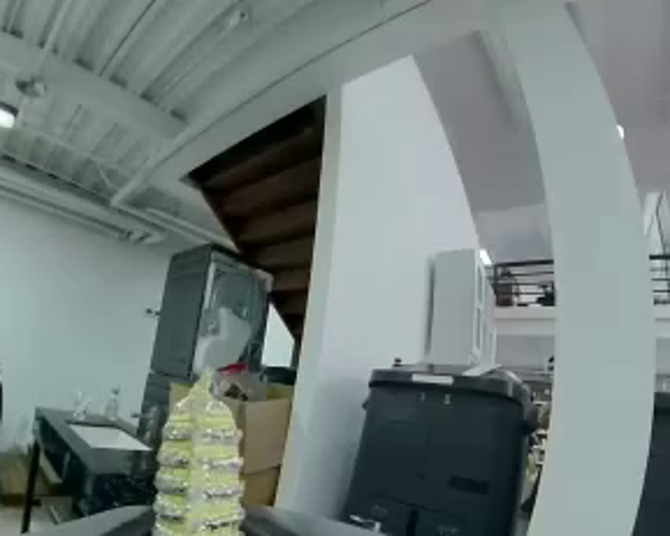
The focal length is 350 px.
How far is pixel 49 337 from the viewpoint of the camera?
2.599 m

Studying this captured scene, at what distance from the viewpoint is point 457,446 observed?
1083 millimetres

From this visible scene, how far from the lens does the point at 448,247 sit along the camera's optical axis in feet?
10.165

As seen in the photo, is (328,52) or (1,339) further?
(1,339)

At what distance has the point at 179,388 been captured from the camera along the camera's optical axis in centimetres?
142.3

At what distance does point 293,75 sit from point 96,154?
2.043 meters

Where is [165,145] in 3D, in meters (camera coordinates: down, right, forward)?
(-0.952, -1.170, 2.369)

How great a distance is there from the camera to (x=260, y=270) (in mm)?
2485

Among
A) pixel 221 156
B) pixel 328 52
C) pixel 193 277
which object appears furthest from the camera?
pixel 221 156

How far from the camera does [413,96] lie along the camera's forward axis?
2.981 metres

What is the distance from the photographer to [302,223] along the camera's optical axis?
272.9 centimetres

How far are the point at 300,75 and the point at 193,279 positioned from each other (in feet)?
4.388

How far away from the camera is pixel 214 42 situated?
1789mm

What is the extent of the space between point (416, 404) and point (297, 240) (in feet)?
6.608

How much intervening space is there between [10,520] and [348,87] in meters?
3.390

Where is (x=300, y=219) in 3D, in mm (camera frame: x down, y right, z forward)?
(-373, -254, 2750)

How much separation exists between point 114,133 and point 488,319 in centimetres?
326.2

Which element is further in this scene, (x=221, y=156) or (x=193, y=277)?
(x=221, y=156)

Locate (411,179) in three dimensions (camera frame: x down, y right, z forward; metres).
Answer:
(-0.590, 0.523, 2.517)

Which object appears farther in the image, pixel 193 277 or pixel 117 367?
pixel 117 367

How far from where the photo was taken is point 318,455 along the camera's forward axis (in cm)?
131.6

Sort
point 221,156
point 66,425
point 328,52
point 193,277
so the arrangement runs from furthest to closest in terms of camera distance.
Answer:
point 221,156 → point 193,277 → point 328,52 → point 66,425

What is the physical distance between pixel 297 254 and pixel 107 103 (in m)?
1.837
